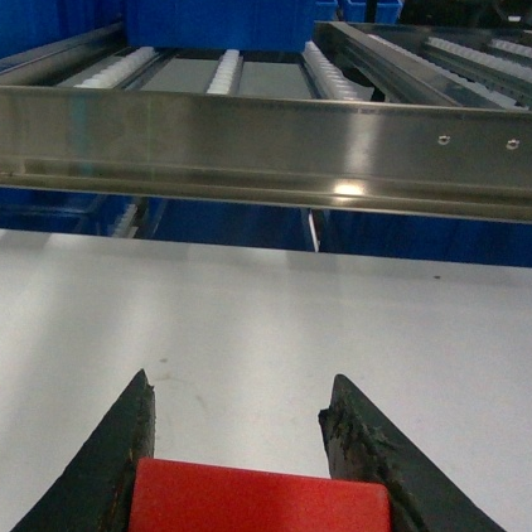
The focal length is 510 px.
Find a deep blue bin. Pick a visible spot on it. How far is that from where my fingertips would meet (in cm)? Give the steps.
Where the fingertips would meet: pixel (239, 390), depth ~ 10.1 cm
Deep blue bin: pixel (262, 3), depth ~ 84.7 cm
Ahead = object depth - fingertip depth = 84.7 - 10.1 = 74.6 cm
Right of the fingertips ~ 10.5 cm
Down from the fingertips ~ -48.6 cm
Distance = sqrt(ahead**2 + right**2 + down**2) = sqrt(74.6**2 + 10.5**2 + (-48.6)**2) = 89.7 cm
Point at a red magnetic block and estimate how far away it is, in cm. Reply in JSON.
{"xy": [203, 516], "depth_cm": 6.4}
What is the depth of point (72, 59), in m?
0.718
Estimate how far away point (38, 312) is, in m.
0.484
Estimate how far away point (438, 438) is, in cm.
38.4
